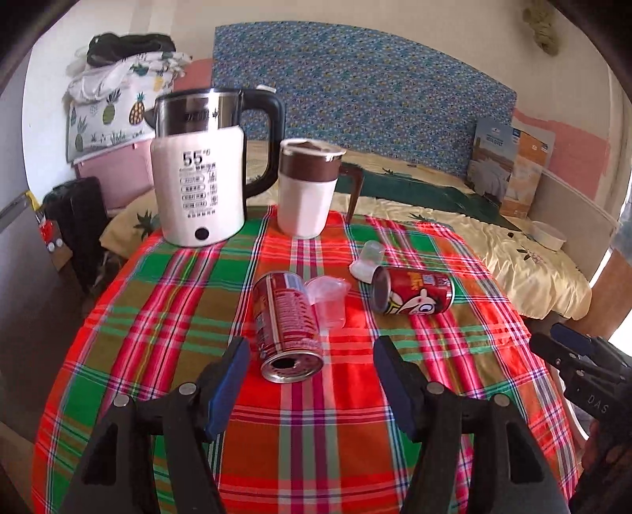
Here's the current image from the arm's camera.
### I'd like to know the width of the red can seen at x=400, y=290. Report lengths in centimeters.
~4.8 centimeters

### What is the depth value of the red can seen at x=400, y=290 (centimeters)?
~23.0 centimeters

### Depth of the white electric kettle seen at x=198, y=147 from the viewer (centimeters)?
~23.9 centimeters

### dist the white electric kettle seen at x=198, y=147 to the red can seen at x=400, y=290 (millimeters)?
~281 millimeters

